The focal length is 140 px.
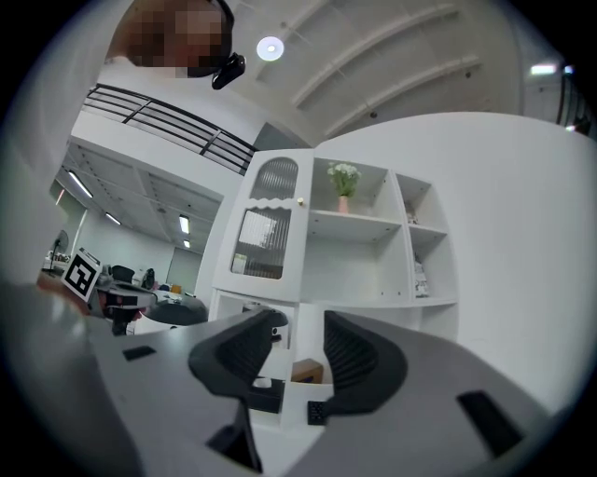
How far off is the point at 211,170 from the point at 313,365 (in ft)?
8.162

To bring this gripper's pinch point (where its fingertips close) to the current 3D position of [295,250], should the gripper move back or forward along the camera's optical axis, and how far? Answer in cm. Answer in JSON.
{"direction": "forward", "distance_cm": 33.0}

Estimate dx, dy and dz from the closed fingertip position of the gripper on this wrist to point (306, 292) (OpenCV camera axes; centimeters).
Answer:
(4.0, 18.8, 52.8)

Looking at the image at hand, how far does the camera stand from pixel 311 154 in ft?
1.931

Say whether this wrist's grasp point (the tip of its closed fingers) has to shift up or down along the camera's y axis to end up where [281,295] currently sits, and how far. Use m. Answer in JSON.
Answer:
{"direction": "down", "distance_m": 0.108}

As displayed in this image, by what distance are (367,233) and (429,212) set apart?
428 mm

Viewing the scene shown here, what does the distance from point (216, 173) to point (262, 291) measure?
1953mm

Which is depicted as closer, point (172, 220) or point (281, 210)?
point (281, 210)

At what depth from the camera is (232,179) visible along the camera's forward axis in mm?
1827

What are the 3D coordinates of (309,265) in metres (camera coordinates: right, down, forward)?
(0.047, 0.123, 0.673)

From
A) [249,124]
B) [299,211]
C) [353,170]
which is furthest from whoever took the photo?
[249,124]

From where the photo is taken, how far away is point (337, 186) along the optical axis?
0.627 metres

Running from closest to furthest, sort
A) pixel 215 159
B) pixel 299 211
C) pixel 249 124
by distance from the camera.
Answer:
pixel 299 211 < pixel 215 159 < pixel 249 124

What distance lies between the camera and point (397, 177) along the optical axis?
2.014 ft

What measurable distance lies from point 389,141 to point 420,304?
1.505 metres

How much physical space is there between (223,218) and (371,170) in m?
1.726

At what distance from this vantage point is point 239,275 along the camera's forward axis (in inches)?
16.70

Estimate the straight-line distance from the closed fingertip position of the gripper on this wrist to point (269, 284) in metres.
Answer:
0.323

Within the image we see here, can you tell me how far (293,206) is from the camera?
0.493m

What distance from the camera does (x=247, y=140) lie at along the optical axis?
2.422 m

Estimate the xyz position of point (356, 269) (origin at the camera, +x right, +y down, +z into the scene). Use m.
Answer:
(0.281, 0.144, 0.656)

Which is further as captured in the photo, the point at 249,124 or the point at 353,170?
the point at 249,124

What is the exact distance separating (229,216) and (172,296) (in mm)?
1228

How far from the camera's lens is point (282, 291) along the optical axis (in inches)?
15.64

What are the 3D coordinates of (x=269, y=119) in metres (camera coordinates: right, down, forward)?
(-0.746, -2.985, 2.810)

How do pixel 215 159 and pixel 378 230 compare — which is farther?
pixel 215 159

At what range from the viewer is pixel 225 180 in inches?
69.03
